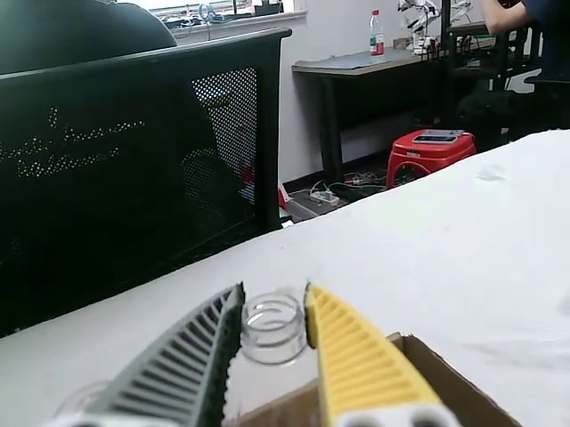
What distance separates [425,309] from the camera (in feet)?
0.903

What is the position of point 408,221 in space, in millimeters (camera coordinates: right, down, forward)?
(116, 10, 361)

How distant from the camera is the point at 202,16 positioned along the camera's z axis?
164.9 cm

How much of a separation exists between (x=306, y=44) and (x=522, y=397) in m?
1.748

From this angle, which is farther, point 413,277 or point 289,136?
point 289,136

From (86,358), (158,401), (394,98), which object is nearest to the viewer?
(158,401)

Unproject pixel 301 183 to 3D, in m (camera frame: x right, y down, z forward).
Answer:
(0.113, -0.127, 1.921)

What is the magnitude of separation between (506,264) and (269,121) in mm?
285

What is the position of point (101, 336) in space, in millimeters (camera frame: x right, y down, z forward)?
(-120, 86, 276)

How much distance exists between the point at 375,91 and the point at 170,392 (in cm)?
181.9

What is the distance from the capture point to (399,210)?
37.7 centimetres

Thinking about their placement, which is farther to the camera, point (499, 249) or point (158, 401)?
point (499, 249)

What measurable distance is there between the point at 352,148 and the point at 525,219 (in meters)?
1.573

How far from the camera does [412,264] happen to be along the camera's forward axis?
0.314 meters

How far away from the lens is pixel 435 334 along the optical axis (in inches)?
10.08

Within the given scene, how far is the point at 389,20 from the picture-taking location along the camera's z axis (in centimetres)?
185.9

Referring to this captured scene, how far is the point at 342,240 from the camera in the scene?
346mm

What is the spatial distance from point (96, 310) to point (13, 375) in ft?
0.207

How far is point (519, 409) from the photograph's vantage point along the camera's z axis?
8.32 inches

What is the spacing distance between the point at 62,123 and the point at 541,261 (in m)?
0.431

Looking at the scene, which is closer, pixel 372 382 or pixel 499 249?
pixel 372 382

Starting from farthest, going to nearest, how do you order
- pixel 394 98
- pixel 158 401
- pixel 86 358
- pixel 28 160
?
pixel 394 98 → pixel 28 160 → pixel 86 358 → pixel 158 401

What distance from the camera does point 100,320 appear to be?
11.36 inches
